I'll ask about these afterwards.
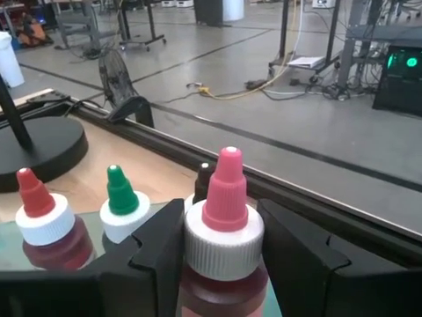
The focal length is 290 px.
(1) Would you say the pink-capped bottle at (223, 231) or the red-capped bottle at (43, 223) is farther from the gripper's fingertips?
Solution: the red-capped bottle
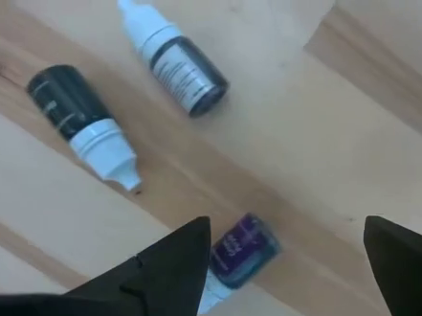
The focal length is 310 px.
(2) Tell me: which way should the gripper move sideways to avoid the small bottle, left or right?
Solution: right
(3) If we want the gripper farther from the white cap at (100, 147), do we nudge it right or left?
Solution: right
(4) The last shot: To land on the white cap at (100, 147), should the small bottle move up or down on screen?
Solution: down
